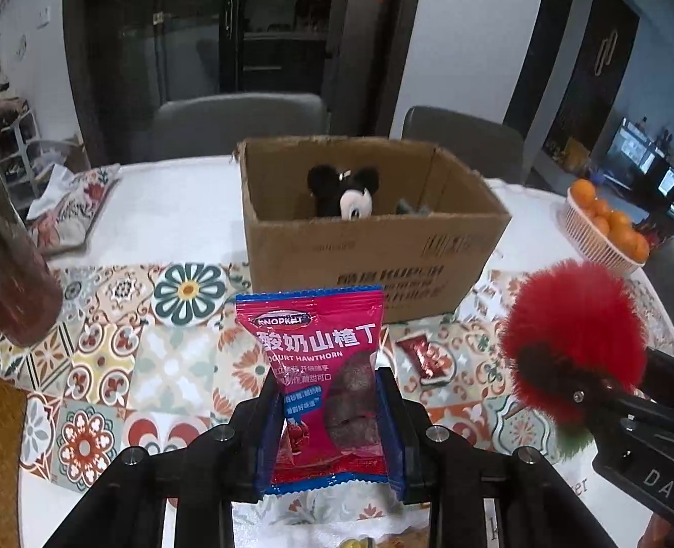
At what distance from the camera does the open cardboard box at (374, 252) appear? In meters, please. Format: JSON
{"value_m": 0.240}
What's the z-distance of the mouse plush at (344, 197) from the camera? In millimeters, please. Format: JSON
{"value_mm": 318}
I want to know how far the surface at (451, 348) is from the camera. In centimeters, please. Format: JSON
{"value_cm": 33.4}
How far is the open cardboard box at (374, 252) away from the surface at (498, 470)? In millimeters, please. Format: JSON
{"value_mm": 191}
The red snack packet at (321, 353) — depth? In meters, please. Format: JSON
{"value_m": 0.105}
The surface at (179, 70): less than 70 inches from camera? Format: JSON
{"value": true}
